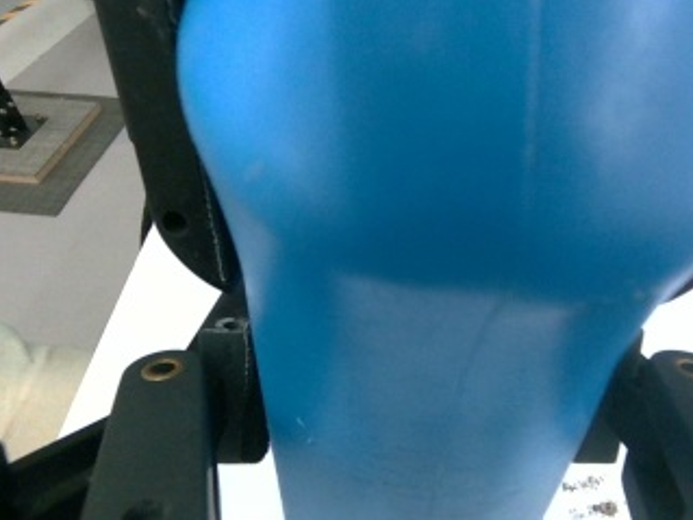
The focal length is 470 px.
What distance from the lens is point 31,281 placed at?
112.7cm

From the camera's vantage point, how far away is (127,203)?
1338 millimetres

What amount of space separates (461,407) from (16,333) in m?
0.434

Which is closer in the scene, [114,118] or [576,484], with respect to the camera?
[576,484]

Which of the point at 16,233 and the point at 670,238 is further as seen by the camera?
the point at 16,233

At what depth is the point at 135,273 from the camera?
0.279m

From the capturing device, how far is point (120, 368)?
0.235 metres

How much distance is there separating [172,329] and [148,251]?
0.065 metres

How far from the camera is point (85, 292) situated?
3.651ft

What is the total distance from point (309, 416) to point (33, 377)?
0.373m

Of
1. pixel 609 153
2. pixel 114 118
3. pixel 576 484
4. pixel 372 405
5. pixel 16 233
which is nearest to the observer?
pixel 609 153

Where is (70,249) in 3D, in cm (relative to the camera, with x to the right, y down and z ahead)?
(-70.1, -2.8, 120.5)

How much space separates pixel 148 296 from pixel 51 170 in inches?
55.93

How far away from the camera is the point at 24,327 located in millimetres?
1038

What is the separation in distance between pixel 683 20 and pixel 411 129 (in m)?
0.022

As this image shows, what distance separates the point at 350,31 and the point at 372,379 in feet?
0.129

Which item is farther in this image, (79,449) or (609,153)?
(79,449)

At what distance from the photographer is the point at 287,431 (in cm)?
7.5

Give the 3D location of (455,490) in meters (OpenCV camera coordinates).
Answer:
(0.017, 0.036, 0.074)

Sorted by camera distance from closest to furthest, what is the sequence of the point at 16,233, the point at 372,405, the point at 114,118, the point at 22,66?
the point at 372,405 → the point at 16,233 → the point at 114,118 → the point at 22,66

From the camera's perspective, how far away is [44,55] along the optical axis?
6.513 ft

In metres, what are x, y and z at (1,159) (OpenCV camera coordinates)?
(-1.027, -0.298, 1.407)

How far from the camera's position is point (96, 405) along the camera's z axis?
0.222 metres
